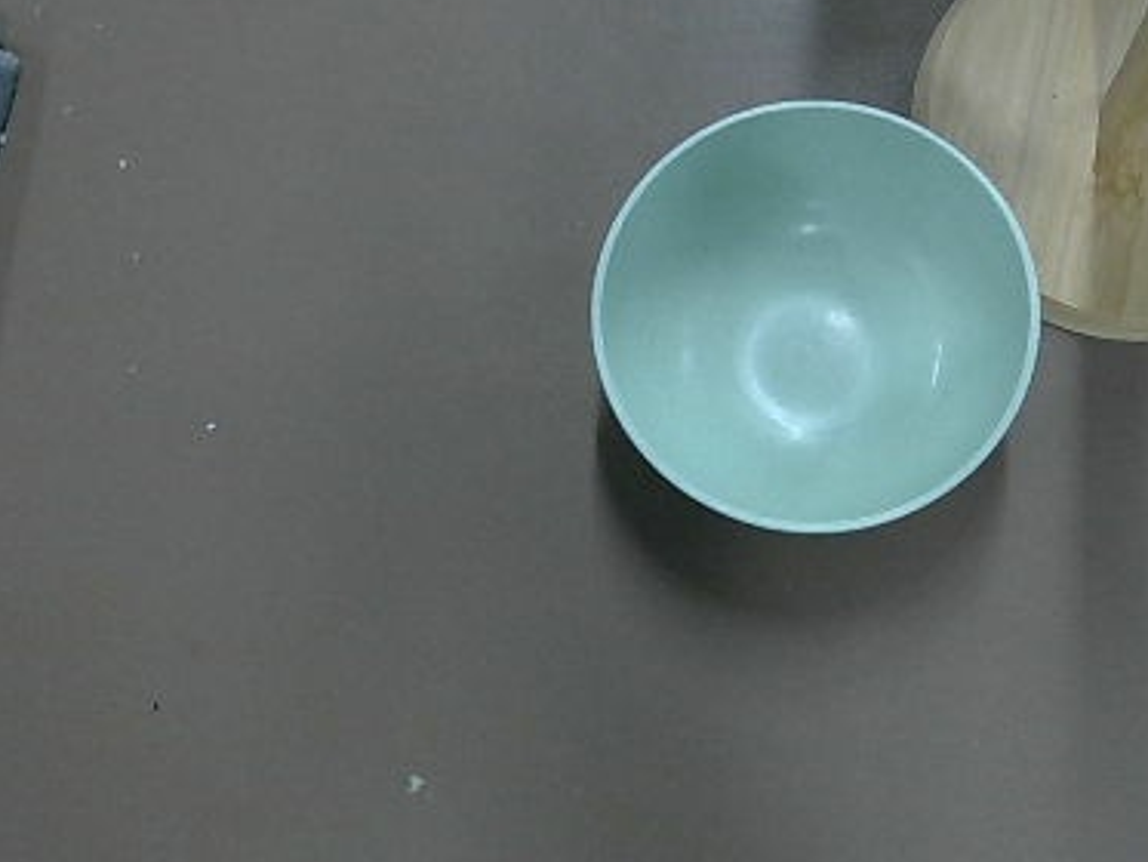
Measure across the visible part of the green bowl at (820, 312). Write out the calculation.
Real span ≈ 13.4 cm
Edge pixels: (589, 317), (1041, 317)
Span in the image = 1041 - 589 = 452 px
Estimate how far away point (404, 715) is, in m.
0.46
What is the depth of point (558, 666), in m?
0.46
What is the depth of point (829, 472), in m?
0.45
